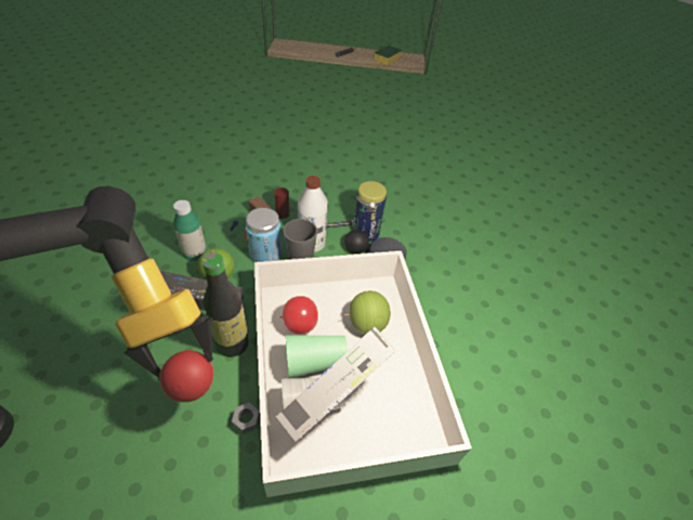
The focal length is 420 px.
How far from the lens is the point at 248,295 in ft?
2.839

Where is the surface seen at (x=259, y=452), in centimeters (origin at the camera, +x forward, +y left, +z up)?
(66.2, 13.7, -30.3)

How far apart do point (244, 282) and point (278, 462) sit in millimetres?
372

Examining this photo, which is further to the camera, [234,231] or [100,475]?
[234,231]

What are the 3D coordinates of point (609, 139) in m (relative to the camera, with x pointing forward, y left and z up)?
(1.409, -0.880, 0.405)

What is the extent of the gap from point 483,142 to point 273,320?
91.5 cm

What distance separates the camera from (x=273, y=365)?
76.0 cm

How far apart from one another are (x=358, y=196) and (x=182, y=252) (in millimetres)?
403

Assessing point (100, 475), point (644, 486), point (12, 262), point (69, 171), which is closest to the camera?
point (100, 475)

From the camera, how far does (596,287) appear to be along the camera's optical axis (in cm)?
95.1

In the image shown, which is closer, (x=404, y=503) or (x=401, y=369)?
(x=404, y=503)

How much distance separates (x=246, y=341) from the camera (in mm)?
770

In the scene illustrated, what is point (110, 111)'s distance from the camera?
1.298 meters

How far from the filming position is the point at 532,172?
1.242 metres

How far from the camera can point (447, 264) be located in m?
0.965

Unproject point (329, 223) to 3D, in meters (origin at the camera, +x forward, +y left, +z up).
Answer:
(1.012, 0.040, 0.087)

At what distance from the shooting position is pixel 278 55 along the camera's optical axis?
5.402 ft

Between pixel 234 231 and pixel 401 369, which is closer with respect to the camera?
pixel 401 369

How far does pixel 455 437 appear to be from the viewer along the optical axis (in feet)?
2.146

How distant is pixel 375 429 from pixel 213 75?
4.430 feet

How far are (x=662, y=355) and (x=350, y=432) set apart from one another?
64.9 centimetres

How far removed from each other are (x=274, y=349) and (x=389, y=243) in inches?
13.77

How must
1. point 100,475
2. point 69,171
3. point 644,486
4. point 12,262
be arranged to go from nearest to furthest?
point 100,475
point 644,486
point 12,262
point 69,171
